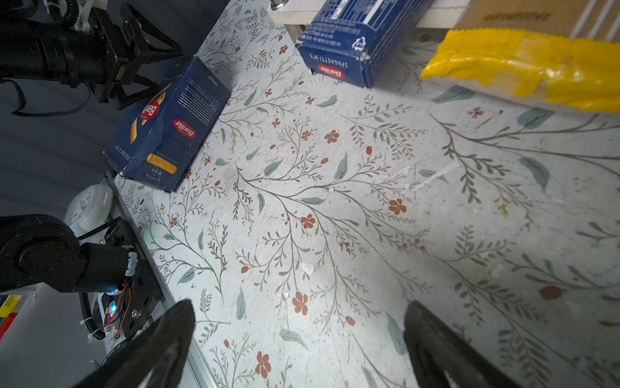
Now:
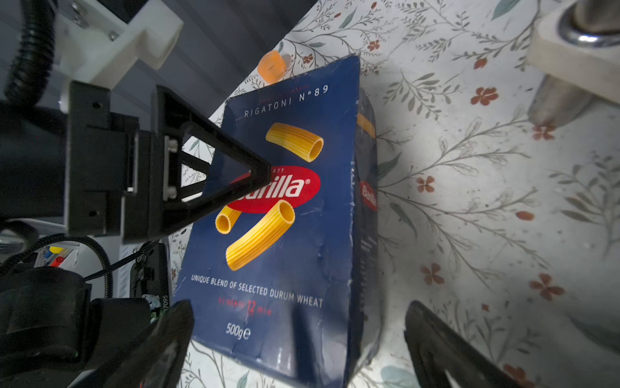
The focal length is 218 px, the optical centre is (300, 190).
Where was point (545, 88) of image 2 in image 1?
[290, 32]
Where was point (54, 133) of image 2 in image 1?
moved
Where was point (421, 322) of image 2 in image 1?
on the gripper
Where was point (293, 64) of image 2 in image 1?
hidden
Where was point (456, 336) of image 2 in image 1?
on the gripper
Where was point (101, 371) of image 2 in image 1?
on the gripper
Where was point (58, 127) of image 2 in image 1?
moved
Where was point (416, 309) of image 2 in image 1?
on the gripper
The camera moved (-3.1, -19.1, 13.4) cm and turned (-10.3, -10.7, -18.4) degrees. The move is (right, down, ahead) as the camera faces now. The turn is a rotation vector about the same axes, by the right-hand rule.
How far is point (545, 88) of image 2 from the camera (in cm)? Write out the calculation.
Match in image 1: (290, 32)
Lens distortion: small, but non-square pixels can throw off triangulation
Depth ≈ 12.4 cm
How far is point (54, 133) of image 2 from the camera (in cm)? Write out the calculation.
Match in image 1: it moved, so can't triangulate
Depth ≈ 9.4 cm
